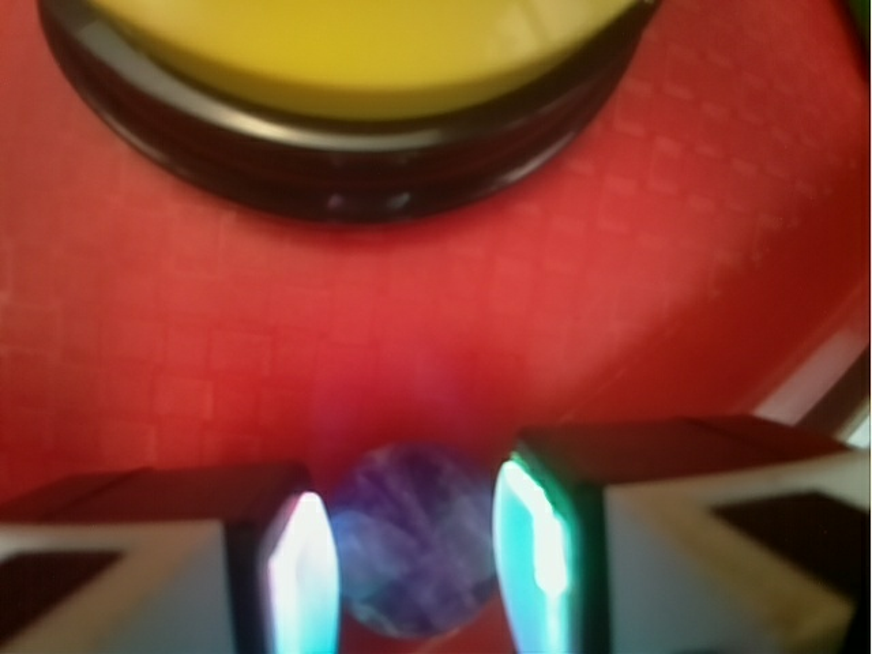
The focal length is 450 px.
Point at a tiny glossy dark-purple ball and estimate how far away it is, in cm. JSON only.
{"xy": [412, 544], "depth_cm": 5.6}
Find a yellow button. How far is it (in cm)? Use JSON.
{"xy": [356, 56], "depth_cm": 4.1}
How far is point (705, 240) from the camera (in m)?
0.077
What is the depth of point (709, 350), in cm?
7.5
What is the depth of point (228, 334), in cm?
6.8
